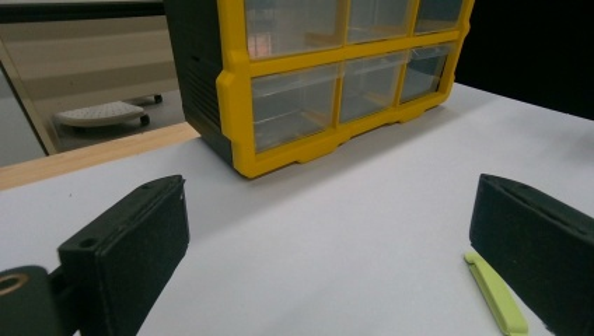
Operator: Depth estimate for point 105,153, please.
Options: 40.1 centimetres | 25.7 centimetres
Robot: 40.1 centimetres
Operator: Guess how far point 320,129 is from the lens.
Options: 17.4 centimetres | 36.4 centimetres
Robot: 36.4 centimetres
Operator: depth of point 147,170
Options: 61.5 centimetres | 33.4 centimetres | 18.1 centimetres | 113.2 centimetres
Robot: 33.4 centimetres
Operator: Of point 474,259 and point 404,216, which lies nearer to the camera?
Options: point 474,259 | point 404,216
Robot: point 474,259
